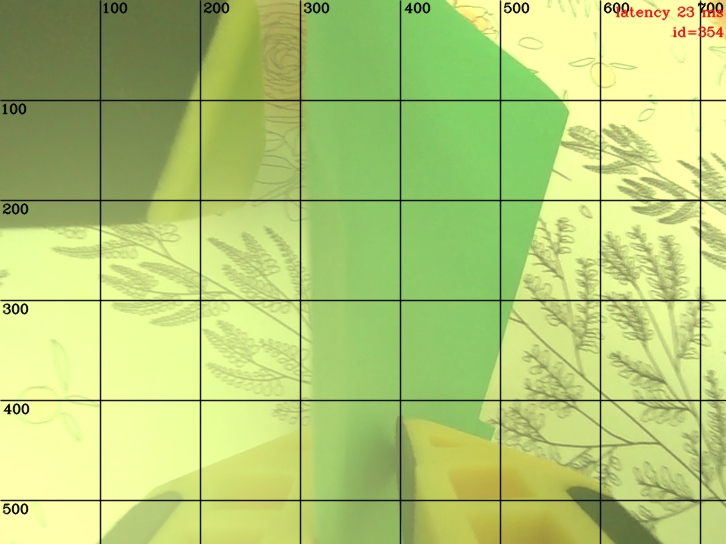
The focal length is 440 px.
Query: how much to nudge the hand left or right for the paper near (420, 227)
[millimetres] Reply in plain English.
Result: To be in line with the paper near (420, 227), the fingertips should slide 13 mm right.
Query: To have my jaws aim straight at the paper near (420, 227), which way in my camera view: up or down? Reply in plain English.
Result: For the jaws to point directly at the paper near (420, 227), the camera frame direction is up.
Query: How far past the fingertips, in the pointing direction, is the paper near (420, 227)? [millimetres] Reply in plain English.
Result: Depth-wise, along the approach, the paper near (420, 227) lies in front of the fingers by 40 mm.
